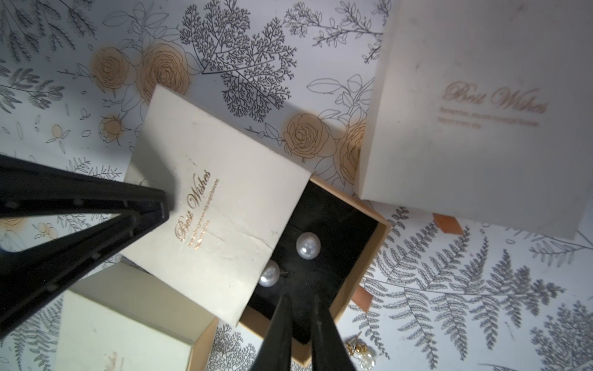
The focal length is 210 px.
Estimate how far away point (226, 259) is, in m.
0.114
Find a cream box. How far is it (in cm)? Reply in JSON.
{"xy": [132, 326], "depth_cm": 12.6}
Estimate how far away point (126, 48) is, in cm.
14.7
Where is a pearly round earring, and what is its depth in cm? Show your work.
Position in the image: (307, 241)
Edges: (308, 232), (308, 259)
Size in pixels = 259 − 232 = 27 px
Actual size ≈ 1.5 cm
Depth = focal length × actual size / size in pixels = 210 × 1.5 / 27 = 11.7 cm
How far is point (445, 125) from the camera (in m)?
0.091
